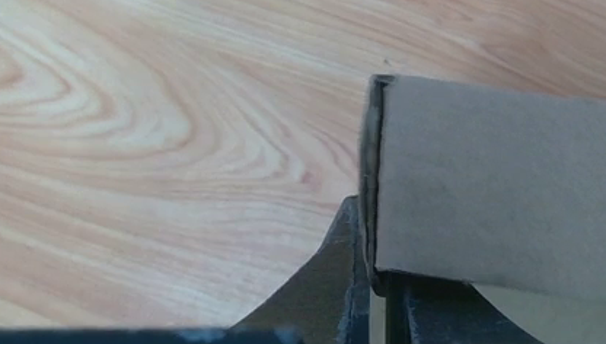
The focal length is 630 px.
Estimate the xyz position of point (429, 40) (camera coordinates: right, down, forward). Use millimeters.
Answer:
(46, -48, 223)

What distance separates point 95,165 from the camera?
0.236 m

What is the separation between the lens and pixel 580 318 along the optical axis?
20.8 cm

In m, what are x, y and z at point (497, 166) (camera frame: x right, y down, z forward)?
(0.028, -0.001, 0.087)

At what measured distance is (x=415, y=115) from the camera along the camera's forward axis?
9.0 cm

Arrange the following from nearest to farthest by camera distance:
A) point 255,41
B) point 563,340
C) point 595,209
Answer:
point 595,209
point 563,340
point 255,41

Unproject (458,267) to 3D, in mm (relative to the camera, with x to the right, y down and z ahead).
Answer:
(22, 13, 86)

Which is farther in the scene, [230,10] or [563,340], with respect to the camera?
[230,10]

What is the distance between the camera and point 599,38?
0.214m

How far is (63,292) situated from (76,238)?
0.062ft

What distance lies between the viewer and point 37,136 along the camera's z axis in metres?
0.239

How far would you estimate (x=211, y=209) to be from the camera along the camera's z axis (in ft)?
0.750

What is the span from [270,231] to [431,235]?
0.464 ft

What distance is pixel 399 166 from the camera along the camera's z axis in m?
0.089

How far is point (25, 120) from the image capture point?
24.0 cm

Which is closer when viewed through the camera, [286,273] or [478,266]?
[478,266]

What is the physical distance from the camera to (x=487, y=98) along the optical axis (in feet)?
0.291

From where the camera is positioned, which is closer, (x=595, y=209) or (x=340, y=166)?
(x=595, y=209)

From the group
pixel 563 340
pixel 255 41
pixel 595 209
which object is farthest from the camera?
pixel 255 41

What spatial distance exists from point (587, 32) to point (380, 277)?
0.537ft

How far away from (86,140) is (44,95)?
0.023 metres

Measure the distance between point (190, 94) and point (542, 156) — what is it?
167mm
